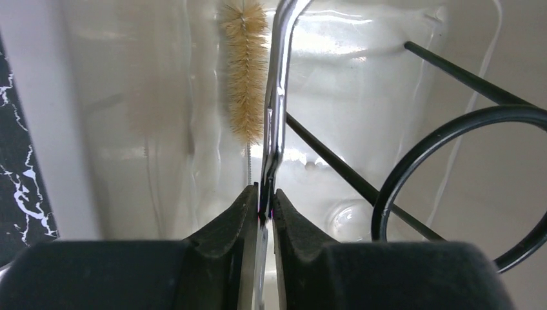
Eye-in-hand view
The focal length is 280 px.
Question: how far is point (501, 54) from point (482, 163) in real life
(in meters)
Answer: Approximately 0.065 meters.

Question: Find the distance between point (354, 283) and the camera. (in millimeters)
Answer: Roughly 31 millimeters.

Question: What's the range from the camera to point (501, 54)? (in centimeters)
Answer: Roughly 15.9 centimeters from the viewpoint.

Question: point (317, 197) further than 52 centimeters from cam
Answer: No.

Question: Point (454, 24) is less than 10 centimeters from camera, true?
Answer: No.

